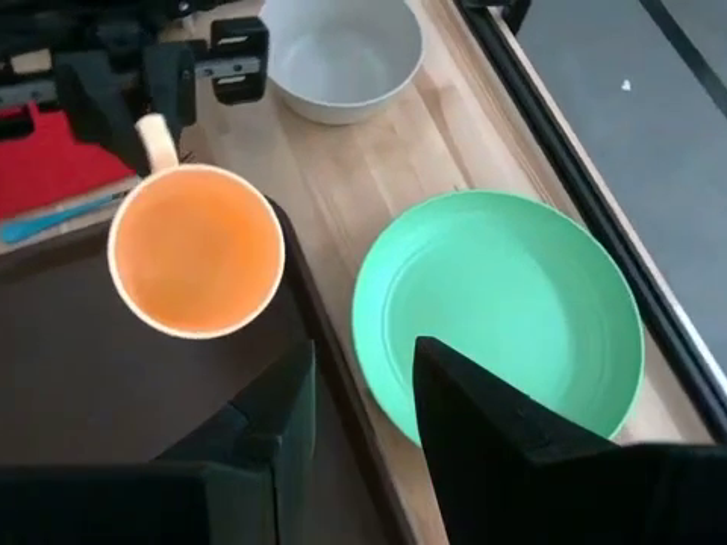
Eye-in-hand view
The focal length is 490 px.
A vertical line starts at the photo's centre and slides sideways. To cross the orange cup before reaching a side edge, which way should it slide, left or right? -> left
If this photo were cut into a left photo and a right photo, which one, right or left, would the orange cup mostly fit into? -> left
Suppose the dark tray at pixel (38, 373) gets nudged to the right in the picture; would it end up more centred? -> yes
